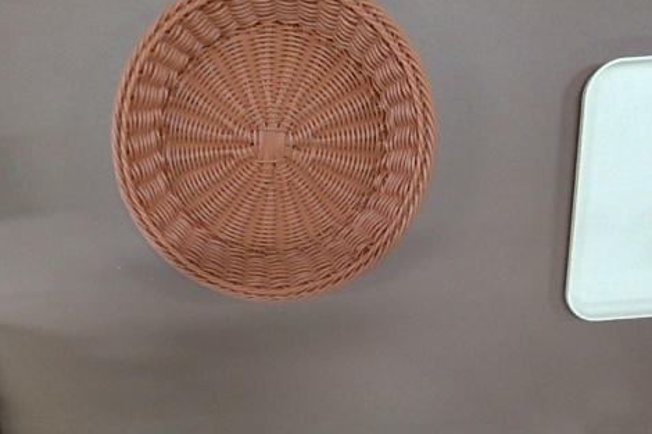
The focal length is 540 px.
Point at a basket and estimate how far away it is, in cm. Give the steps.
Pixel: (272, 135)
Edges: (113, 134), (434, 134)
Apparent span = 434 − 113 = 321 px
Actual span ≈ 28.9 cm
Depth = focal length × actual span ÷ apparent span = 540 × 28.9 ÷ 321 = 48.6 cm
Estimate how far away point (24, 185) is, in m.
0.551
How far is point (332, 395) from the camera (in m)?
0.615
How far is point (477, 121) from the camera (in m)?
0.532
